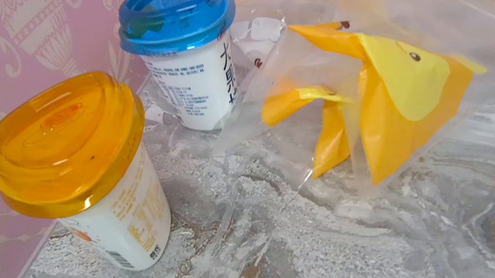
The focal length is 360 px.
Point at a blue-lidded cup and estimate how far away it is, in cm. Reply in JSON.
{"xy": [179, 15], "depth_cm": 25.7}
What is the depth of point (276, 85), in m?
0.237
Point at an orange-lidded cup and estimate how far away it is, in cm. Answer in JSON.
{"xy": [68, 157], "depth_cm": 18.1}
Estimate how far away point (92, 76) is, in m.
0.224
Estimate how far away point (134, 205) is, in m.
0.225
